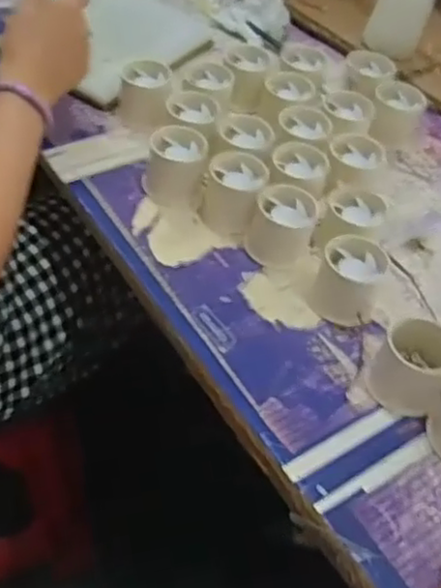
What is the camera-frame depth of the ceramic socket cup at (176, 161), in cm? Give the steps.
Edges: (176, 124), (176, 207)
True size across the line of sight ≈ 7.7 cm
Apparent size = 207 - 124 = 83 px
Focal length ≈ 680 px
Depth = focal length · true size / apparent size = 680 · 7.7 / 83 = 63.1 cm
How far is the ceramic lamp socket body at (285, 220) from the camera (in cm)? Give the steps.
Edges: (295, 186), (267, 266)
True size across the line of sight ≈ 7.4 cm
Apparent size = √((295 - 267)² + (266 - 186)²) = 85 px
Depth = focal length · true size / apparent size = 680 · 7.4 / 85 = 59.2 cm
